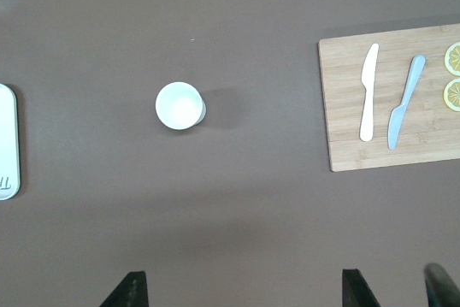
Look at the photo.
Between the cup and the cutting board seen at (436, 132), which is wider in real life?
Answer:
cutting board
Which direction, right or left, would a robot push the cutting board seen at (436, 132) to get it to the cup?
Answer:
left
